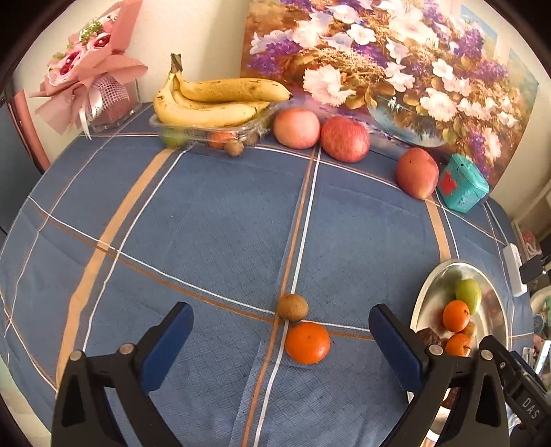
Prompt: Which half of the picture would contain the dark wrinkled dried fruit @ column 429, row 337, right or left, after a flip that keeps the top and bottom edges where they are?
Response: Left.

Prompt: To decrease the gap between the dark wrinkled dried fruit @ column 429, row 337 and the brown fruit @ column 291, row 306 by moving only the dark wrinkled dried fruit @ column 429, row 337, do I sweep it left or right in the image?
Response: Left.

